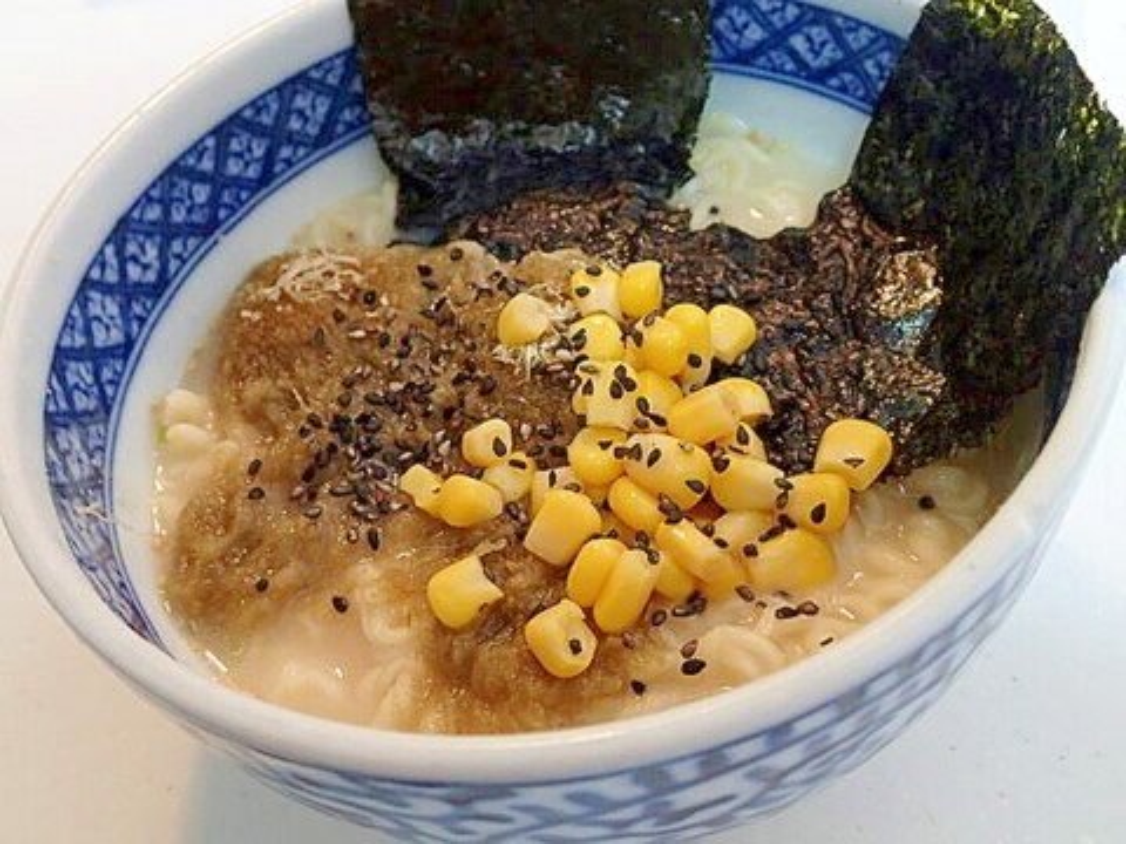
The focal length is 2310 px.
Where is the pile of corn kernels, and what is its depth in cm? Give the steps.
Pixel: (643, 472)
Edge pixels: (423, 509), (883, 430)
Size in pixels = √((883 − 423)² + (509 − 430)²) = 467 px
Real size ≈ 6.0 cm
Distance = focal length × real size ÷ size in pixels = 2310 × 6.0 ÷ 467 = 29.7 cm
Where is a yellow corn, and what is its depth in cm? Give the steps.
Pixel: (791, 563)
Edge pixels: (747, 568), (833, 556)
Size in pixels = √((833 − 747)² + (568 − 556)²) = 87 px
Real size ≈ 1.1 cm
Distance = focal length × real size ÷ size in pixels = 2310 × 1.1 ÷ 87 = 29.2 cm
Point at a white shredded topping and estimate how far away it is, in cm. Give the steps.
Pixel: (313, 275)
Edge pixels: (261, 294), (357, 263)
Size in pixels = √((357 − 261)² + (294 − 263)²) = 101 px
Real size ≈ 1.5 cm
Distance = focal length × real size ÷ size in pixels = 2310 × 1.5 ÷ 101 = 34.3 cm
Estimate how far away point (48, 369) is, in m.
0.299
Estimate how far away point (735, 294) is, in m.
0.330
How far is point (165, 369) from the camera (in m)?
0.333
